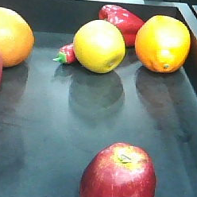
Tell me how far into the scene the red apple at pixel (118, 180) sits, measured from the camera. about 36.1 cm
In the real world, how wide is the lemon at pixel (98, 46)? about 8.4 cm
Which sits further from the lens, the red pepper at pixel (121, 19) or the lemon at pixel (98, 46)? the red pepper
